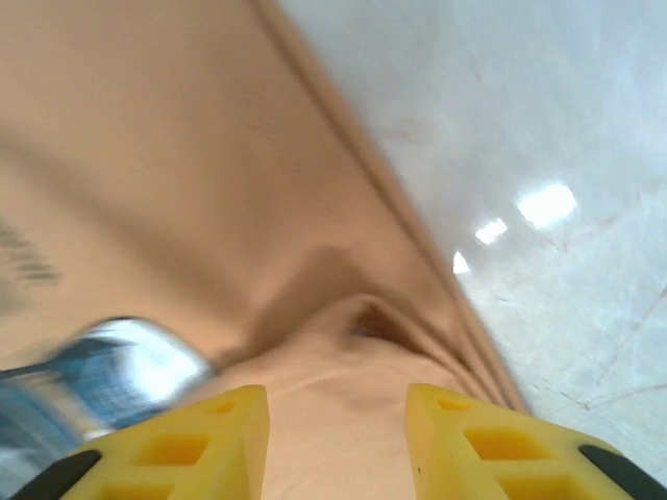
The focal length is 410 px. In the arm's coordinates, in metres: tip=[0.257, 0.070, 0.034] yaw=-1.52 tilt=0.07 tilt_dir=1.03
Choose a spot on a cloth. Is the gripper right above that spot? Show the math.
Cloth: pixel (195, 188)
Spot straight below the gripper: (339, 331)
Gap right in the image ~ -0.037 m
Gap up in the image ~ 0.043 m
Image right, in the arm's axes = (cos(yaw), sin(yaw)) = (cos(-1.52), sin(-1.52)) = (0.051, -0.999)
Image up, in the arm's axes = (-sin(yaw), cos(yaw)) = (0.999, 0.051)
Move = gap right * image right + gap up * image up = -0.037 * (0.051, -0.999) + 0.043 * (0.999, 0.051) = (0.041, 0.039) m
New position = tip + move = (0.257, 0.070) + (0.041, 0.039) = (0.298, 0.109) m
Length of the move = sqrt(0.041**2 + 0.039**2) = 0.057 m
Lined up (within 0.02 m)? 0.057 >= 0.02, so no
